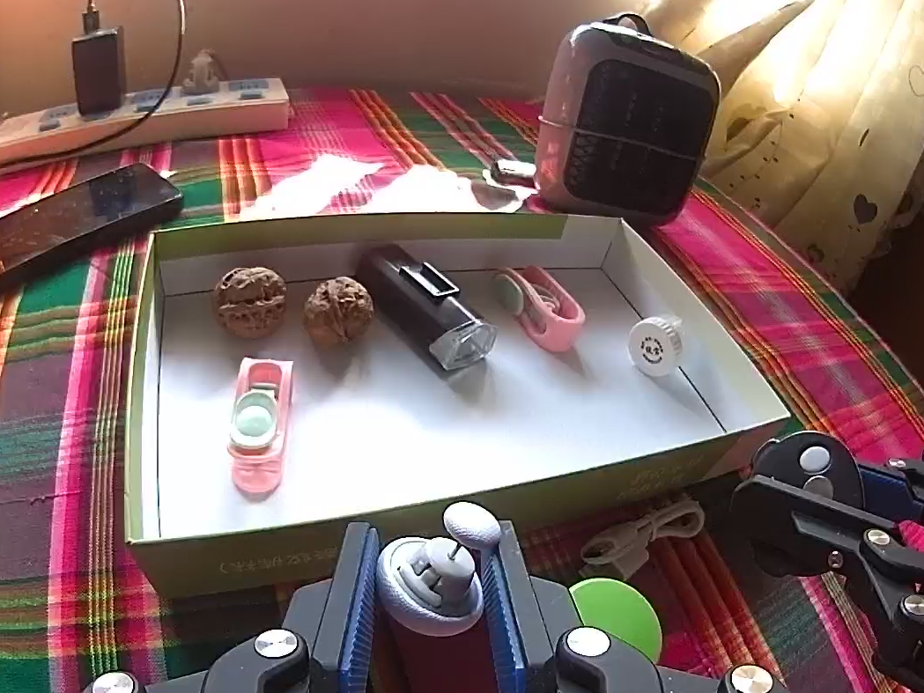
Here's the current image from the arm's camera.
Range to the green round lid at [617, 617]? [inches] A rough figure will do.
5
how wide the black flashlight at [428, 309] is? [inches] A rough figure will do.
1
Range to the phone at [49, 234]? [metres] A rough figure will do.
0.23
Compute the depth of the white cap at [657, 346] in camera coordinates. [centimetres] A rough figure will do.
23
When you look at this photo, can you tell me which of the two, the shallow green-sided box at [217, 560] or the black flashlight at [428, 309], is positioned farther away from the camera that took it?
black flashlight
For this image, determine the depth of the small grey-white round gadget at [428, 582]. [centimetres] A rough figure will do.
11
